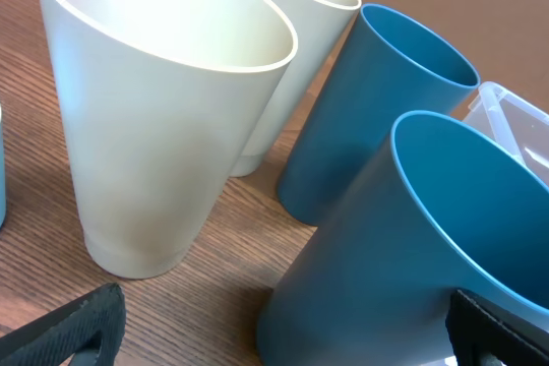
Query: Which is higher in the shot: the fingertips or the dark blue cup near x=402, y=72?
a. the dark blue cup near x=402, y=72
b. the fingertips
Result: a
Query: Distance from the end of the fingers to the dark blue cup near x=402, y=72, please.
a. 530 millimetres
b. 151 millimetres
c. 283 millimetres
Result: b
